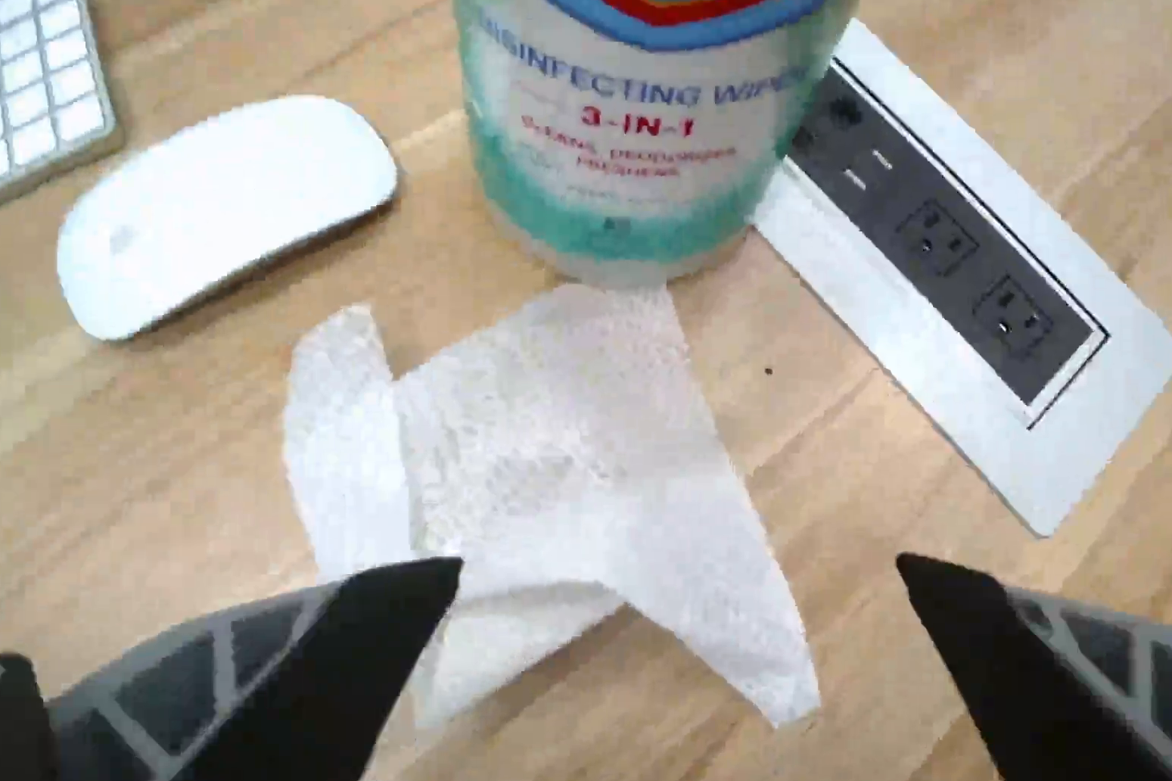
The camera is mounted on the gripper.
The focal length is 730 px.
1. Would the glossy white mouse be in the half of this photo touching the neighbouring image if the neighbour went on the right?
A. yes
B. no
B
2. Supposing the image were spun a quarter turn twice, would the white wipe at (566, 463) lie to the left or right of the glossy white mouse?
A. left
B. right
A
